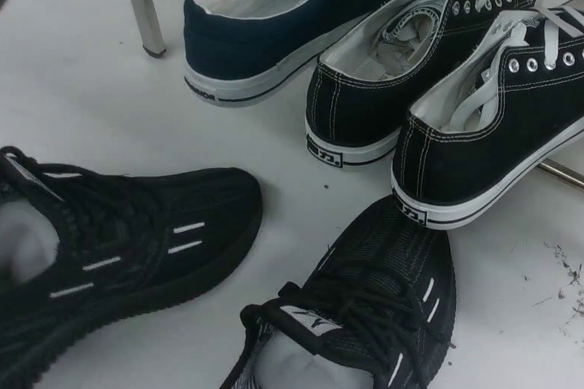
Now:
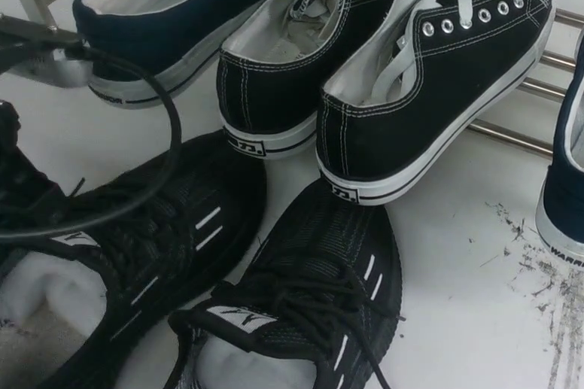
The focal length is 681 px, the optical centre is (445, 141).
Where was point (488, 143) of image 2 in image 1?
[555, 184]
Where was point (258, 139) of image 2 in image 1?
[338, 150]
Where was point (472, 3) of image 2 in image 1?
[559, 45]
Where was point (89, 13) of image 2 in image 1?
[199, 11]
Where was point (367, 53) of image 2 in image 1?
[452, 82]
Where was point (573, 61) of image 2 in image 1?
out of view
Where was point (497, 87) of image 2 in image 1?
[572, 130]
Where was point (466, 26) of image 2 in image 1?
[549, 67]
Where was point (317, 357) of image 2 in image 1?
[376, 370]
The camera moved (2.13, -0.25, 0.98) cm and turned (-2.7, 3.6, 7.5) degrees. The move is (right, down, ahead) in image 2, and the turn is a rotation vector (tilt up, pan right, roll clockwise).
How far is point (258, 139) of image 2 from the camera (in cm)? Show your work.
Match in image 1: (338, 150)
Lens distortion: small
Without the rotation = (338, 150) rotated by (2.7, -3.6, -7.5) degrees = (294, 135)
Shift in x = 294 − 258 = 36 px
Pixels from centre = 294 − 445 = -151 px
Depth = (focal length × move right − pixels from centre × move ahead) / shift = (681 × 2.13 − (-151) × 0.98) / 36 = (1450.53 − (-147.98)) / 36 = 1598.51 / 36 = 44.4 cm
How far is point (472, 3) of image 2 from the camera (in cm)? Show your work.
Match in image 1: (559, 45)
Lens distortion: small
Without the rotation = (559, 45) rotated by (2.7, -3.6, -7.5) degrees = (501, 2)
Shift in x = 501 − 472 = 29 px
Pixels from centre = 501 − 445 = 56 px
Depth = (focal length × move right − pixels from centre × move ahead) / shift = (681 × 2.13 − 56 × 0.98) / 29 = (1450.53 − 54.88) / 29 = 1395.65 / 29 = 48.1 cm
